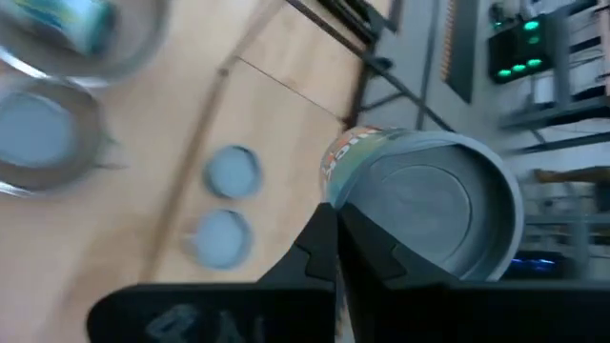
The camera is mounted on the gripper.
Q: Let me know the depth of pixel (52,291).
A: Approximately 30.5 centimetres
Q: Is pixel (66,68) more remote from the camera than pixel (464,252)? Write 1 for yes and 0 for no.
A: 1
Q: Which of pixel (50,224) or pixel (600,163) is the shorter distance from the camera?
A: Pixel (50,224)
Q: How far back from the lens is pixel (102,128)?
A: Approximately 30.2 centimetres
